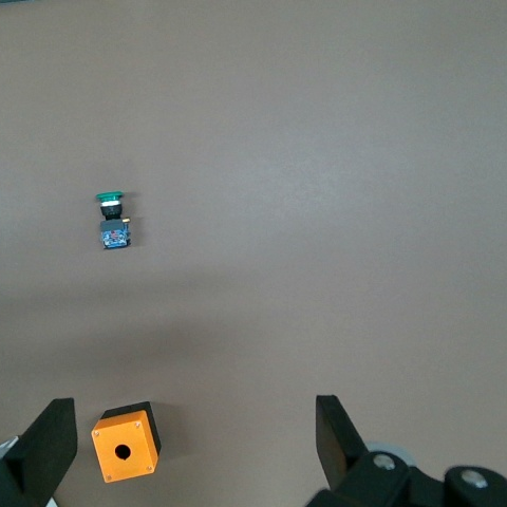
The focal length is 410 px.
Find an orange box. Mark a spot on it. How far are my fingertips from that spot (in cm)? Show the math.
Where the fingertips would meet: pixel (196, 403), depth ~ 16.4 cm
Orange box: pixel (125, 442), depth ~ 56.2 cm
Forward = object depth - fingertip depth = 56.2 - 16.4 = 39.8 cm
Right of the fingertips ~ -12.5 cm
Down from the fingertips ~ 19.9 cm
Straight-line distance = sqrt(forward**2 + right**2 + down**2) = sqrt(39.8**2 + (-12.5)**2 + 19.9**2) = 46.2 cm
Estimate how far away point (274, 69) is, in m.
0.578
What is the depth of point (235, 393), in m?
0.619
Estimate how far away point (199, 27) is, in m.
0.574
